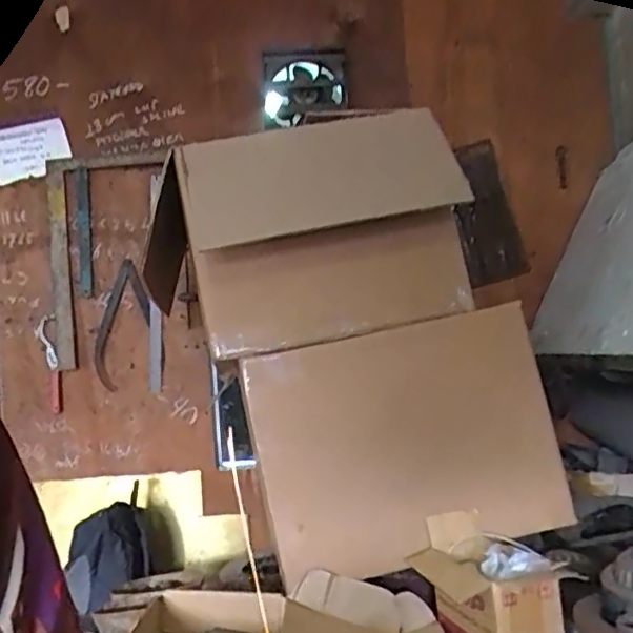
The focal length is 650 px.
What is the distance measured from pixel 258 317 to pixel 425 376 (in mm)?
339

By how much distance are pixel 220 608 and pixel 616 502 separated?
0.94 meters

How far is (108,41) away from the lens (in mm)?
1732

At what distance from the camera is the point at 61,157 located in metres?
1.74

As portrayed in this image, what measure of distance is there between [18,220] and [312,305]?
3.211 feet

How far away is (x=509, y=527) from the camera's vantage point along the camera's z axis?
3.834 feet

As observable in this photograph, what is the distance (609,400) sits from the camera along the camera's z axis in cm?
161.6

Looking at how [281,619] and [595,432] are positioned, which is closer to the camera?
[281,619]

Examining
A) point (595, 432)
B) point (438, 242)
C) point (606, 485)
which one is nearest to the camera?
point (438, 242)

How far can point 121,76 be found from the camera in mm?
1758

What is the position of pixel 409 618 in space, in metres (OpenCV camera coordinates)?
(0.154, 0.501, 1.074)

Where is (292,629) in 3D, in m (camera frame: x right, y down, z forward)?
(-0.038, 0.504, 1.045)

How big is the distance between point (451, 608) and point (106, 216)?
50.70 inches

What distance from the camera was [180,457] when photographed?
71.29 inches

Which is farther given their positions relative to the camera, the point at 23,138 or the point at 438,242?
the point at 23,138

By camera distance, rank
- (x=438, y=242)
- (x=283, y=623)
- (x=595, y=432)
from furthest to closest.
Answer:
(x=595, y=432) > (x=438, y=242) > (x=283, y=623)

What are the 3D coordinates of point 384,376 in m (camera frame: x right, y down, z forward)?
(0.125, 0.112, 1.197)

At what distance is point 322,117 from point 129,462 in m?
1.12

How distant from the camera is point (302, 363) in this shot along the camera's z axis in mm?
1139

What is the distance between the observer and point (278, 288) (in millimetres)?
1230

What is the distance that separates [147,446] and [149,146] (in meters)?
0.82

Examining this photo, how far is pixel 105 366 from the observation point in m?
1.81

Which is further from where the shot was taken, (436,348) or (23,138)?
(23,138)
